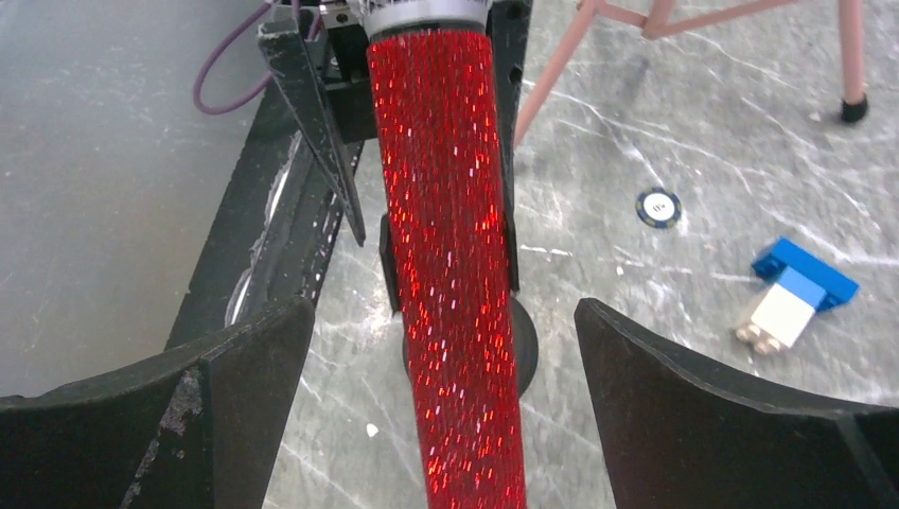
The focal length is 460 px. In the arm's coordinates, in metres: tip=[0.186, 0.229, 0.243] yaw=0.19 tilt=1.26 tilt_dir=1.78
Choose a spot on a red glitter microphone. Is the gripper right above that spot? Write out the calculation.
Red glitter microphone: at (428, 50)
Going straight down, the gripper lands at: (440, 310)
Error right in the picture ≈ 0.000 m
Error up in the picture ≈ 0.061 m
Picture right, in the arm's axes = (cos(yaw), sin(yaw)) = (cos(0.19), sin(0.19)) = (0.982, 0.189)
Picture up, in the arm's axes = (-sin(yaw), cos(yaw)) = (-0.189, 0.982)
Move = error right * picture right + error up * picture up = 0.000 * (0.982, 0.189) + 0.061 * (-0.189, 0.982) = (-0.012, 0.060) m
New position = tip + move = (0.186, 0.229) + (-0.012, 0.060) = (0.174, 0.289) m
Distance to move = sqrt((-0.012)^2 + 0.060^2) = 0.061 m
Lined up (within 0.02 m)? 0.061 >= 0.02, so no
